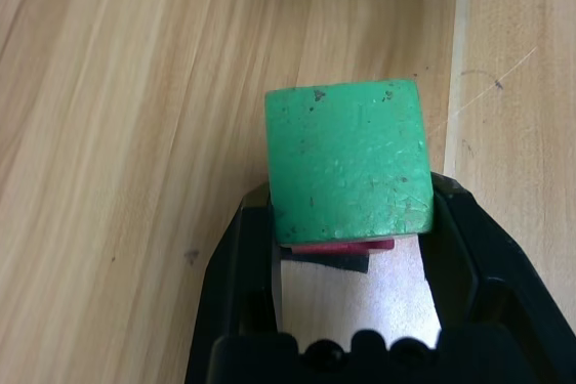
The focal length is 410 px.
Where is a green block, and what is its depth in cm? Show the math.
Location: (350, 174)
Opposite edges: (268, 168), (428, 155)
Apparent span = sqrt((428 - 268)**2 + (168 - 155)**2) = 161 px
Actual span ~ 4.2 cm
Depth = focal length * actual span / apparent span = 410 * 4.2 / 161 = 10.7 cm
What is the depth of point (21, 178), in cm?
21.4
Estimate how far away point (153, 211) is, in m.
0.209
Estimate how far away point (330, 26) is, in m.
0.230
